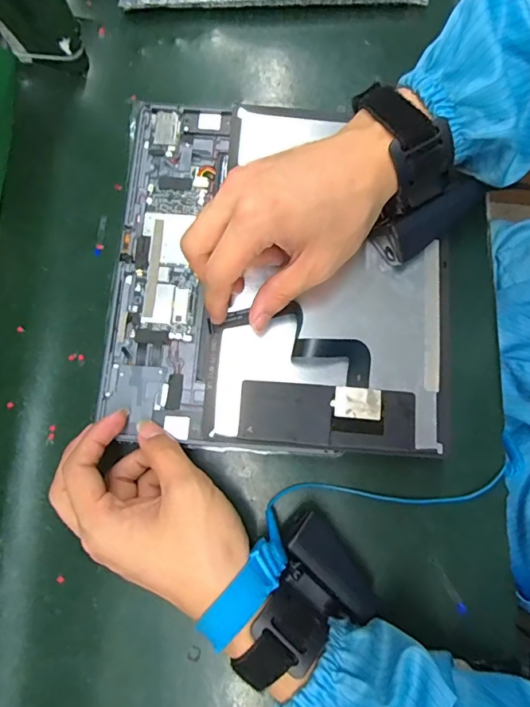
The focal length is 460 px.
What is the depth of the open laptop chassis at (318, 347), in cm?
32.6
